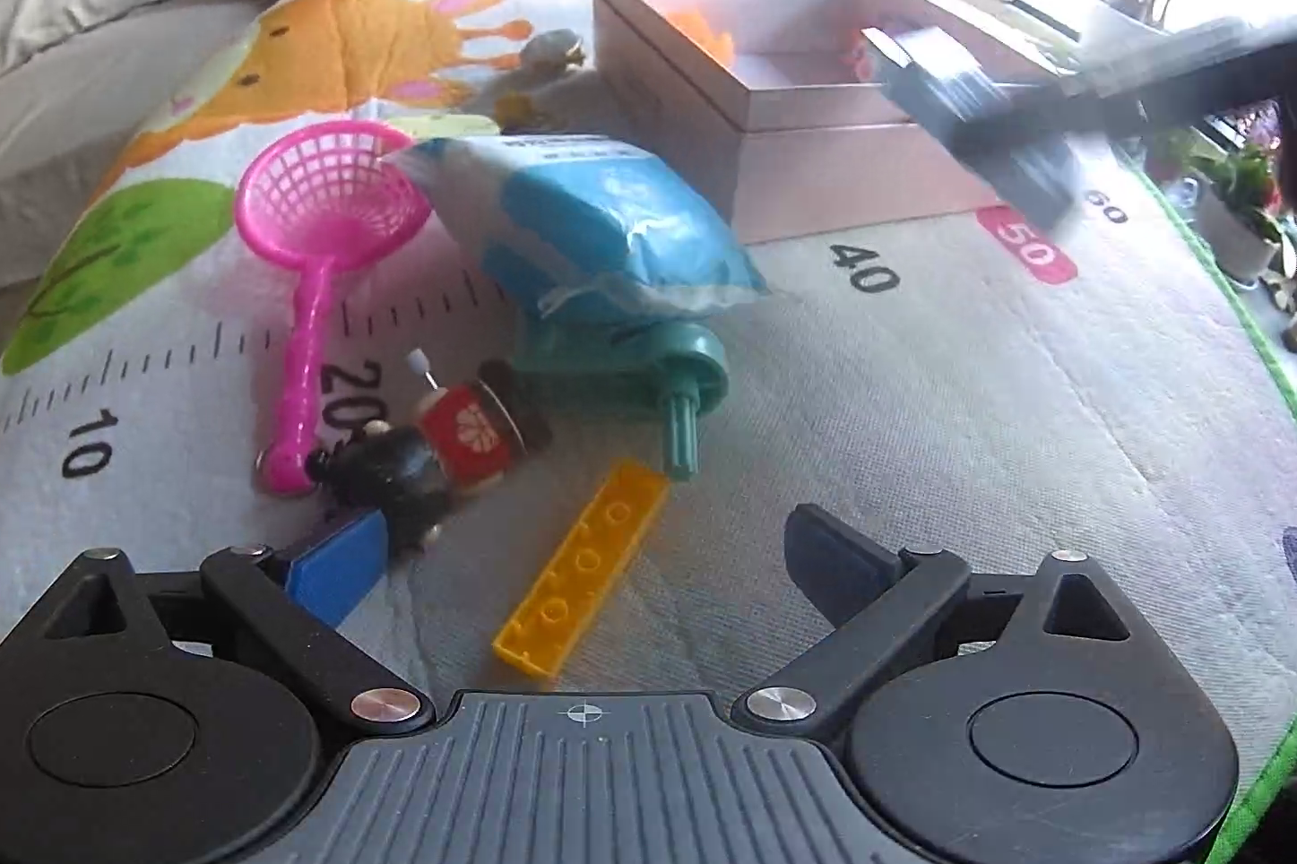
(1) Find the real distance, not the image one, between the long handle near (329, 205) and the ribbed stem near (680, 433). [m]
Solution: 0.173 m or so.
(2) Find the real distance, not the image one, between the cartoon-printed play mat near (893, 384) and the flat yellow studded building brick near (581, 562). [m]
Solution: 0.127 m or so.
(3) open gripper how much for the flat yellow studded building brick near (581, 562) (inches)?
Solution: 0.7 in
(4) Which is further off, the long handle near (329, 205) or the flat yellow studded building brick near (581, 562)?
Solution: The long handle is more distant.
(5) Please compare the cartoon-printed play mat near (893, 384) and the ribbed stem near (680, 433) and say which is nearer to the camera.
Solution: Looks like the ribbed stem.
